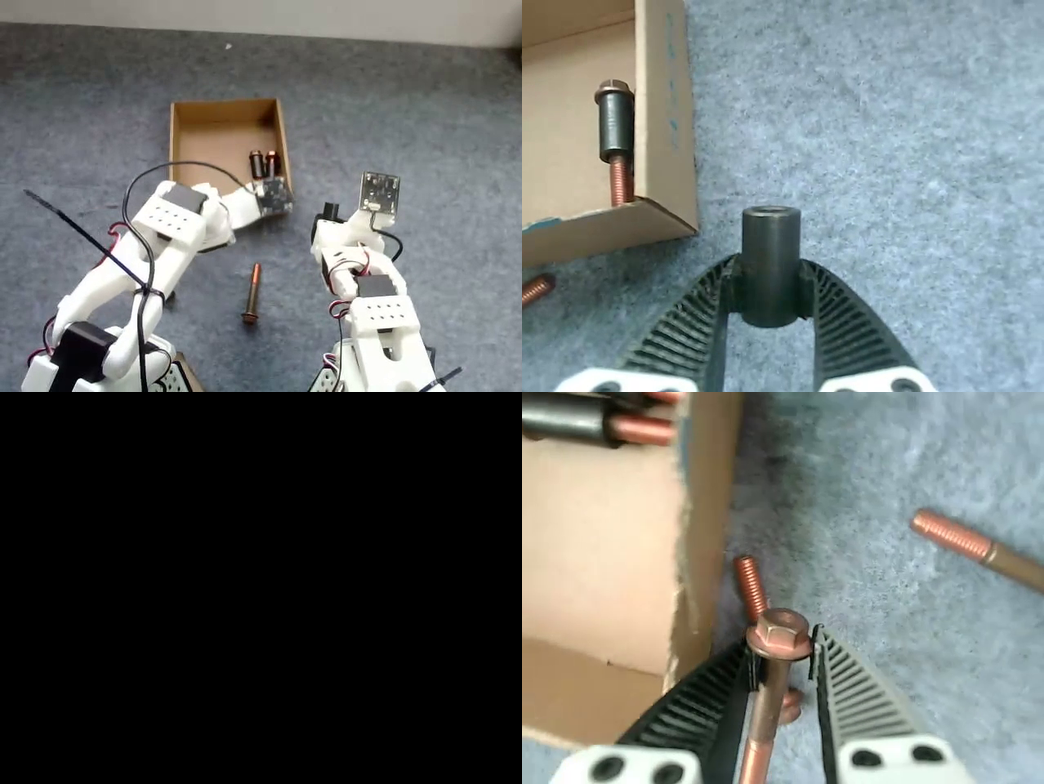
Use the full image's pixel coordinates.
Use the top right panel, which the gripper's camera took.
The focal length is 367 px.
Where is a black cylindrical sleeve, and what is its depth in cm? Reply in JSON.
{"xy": [771, 264], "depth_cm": 10.8}
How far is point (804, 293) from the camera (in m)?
0.112
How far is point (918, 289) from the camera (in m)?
0.153
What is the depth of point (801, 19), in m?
0.215
